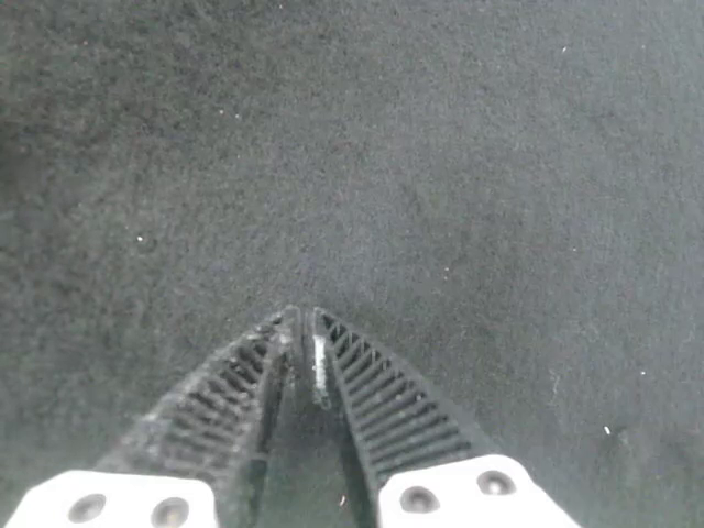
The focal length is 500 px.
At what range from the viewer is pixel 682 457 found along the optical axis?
20.3 cm

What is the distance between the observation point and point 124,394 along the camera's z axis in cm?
13.9

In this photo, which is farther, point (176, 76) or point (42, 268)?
point (176, 76)

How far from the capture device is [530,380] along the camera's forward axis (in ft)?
0.604

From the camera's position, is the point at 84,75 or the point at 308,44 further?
the point at 308,44

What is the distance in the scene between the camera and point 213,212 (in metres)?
0.155

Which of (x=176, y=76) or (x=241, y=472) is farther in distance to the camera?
(x=176, y=76)

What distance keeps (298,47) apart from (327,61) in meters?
0.011

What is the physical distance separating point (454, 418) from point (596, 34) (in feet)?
0.669

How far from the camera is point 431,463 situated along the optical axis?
0.086 meters

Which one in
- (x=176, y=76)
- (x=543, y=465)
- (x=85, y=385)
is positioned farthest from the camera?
(x=543, y=465)

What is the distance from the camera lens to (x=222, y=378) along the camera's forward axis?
0.103 meters

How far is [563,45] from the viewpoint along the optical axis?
0.215 m

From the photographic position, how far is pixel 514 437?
0.178 meters

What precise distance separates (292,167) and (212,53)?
1.75 inches

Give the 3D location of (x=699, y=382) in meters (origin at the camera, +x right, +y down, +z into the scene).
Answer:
(0.150, 0.053, 0.212)

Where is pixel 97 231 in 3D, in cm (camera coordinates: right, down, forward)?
(-7.1, -0.7, 14.3)

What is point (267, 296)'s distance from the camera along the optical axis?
15.6 cm

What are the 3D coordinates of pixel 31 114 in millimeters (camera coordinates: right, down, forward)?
(-89, -40, 142)

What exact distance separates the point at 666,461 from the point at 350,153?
0.574ft

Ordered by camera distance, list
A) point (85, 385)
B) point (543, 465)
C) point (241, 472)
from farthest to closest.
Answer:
1. point (543, 465)
2. point (85, 385)
3. point (241, 472)

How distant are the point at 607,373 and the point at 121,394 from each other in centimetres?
17.5

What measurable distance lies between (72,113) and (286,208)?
6.8cm
